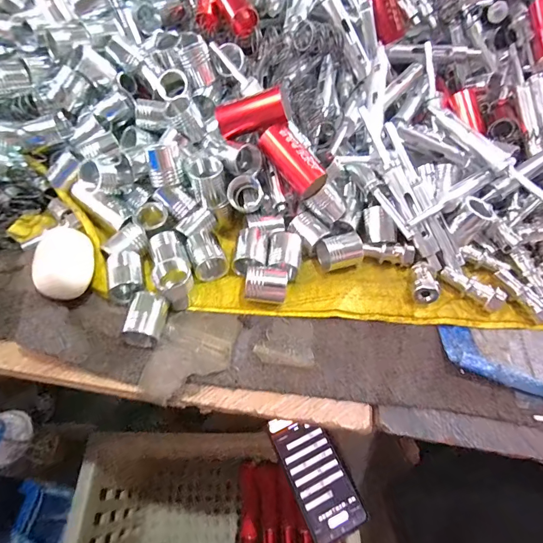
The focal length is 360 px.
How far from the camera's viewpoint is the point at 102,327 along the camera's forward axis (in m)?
0.282

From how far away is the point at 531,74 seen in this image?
0.396 meters

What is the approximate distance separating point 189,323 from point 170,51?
0.269m

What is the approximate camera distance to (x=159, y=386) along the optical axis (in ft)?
0.842

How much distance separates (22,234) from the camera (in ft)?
1.060

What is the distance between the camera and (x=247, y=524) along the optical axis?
0.655m

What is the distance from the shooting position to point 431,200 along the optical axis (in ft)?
1.063

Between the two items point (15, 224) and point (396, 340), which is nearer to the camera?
point (396, 340)

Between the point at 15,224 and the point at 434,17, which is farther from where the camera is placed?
the point at 434,17

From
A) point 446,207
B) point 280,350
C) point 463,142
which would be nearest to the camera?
point 280,350

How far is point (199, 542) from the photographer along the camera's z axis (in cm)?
66.7

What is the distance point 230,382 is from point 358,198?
0.206m

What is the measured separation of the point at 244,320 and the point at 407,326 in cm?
13.4

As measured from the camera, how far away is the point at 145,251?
303mm

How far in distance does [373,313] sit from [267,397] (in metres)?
0.113

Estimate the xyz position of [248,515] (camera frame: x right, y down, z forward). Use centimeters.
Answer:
(-4.2, 44.7, 65.9)

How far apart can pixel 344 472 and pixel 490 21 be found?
0.585 meters

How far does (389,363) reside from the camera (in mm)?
277

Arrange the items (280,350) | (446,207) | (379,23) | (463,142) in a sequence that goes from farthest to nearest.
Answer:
(379,23), (463,142), (446,207), (280,350)

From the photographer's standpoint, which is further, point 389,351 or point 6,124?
point 6,124

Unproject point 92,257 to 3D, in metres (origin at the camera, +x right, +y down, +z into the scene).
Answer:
(-0.146, -0.012, 0.293)

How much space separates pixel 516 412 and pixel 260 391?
0.189 meters

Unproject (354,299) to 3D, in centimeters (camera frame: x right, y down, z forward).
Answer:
(7.0, 2.3, 30.4)
